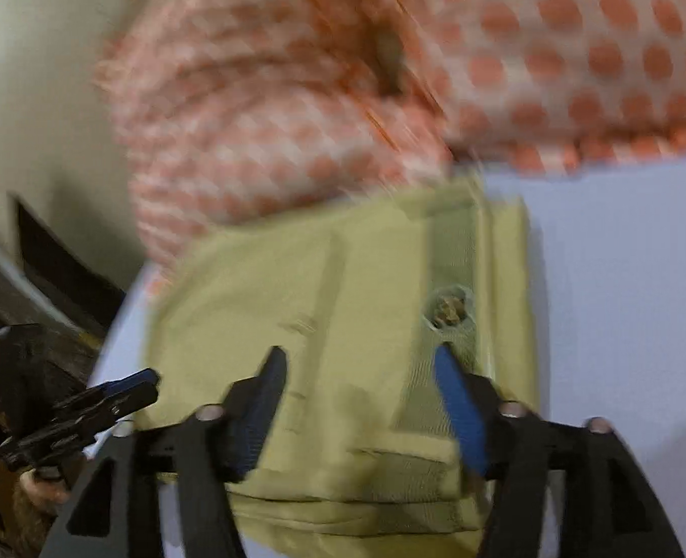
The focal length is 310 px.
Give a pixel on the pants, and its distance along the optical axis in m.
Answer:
(352,327), 0.168 m

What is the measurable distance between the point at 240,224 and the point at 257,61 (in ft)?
0.62

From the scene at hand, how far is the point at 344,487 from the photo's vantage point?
103mm

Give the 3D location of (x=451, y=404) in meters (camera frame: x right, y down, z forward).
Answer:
(0.035, 0.041, 0.091)

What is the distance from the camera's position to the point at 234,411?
77mm

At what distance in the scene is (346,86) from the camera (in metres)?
0.31

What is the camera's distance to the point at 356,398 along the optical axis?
141 millimetres

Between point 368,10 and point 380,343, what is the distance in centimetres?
33.1

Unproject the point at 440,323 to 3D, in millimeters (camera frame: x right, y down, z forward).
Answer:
(46, 22, 142)

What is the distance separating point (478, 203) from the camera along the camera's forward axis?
163mm

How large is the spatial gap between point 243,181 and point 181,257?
163 mm

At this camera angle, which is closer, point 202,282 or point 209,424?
point 209,424

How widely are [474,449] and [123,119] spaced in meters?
0.56

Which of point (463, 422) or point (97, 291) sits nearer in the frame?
point (463, 422)

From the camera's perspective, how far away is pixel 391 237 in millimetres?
190

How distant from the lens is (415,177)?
24.0cm

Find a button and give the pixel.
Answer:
(447, 318)

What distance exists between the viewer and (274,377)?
0.10 m
